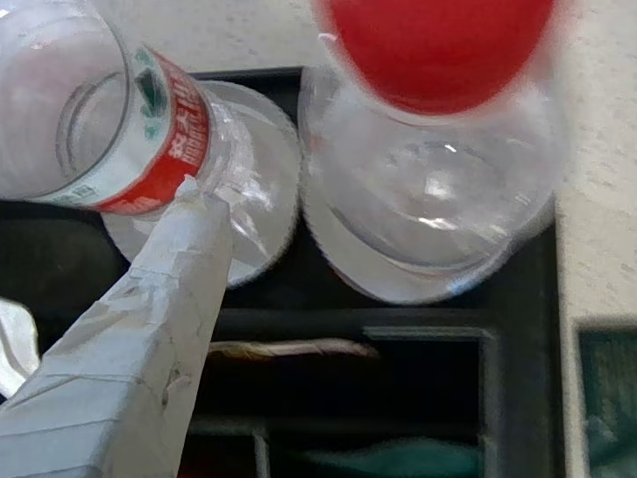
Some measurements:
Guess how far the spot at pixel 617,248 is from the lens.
232 millimeters

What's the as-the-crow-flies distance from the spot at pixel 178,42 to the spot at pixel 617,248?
232 millimeters

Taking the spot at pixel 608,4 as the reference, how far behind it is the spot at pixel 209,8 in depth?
51 millimeters

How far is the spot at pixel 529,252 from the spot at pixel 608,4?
118 millimeters

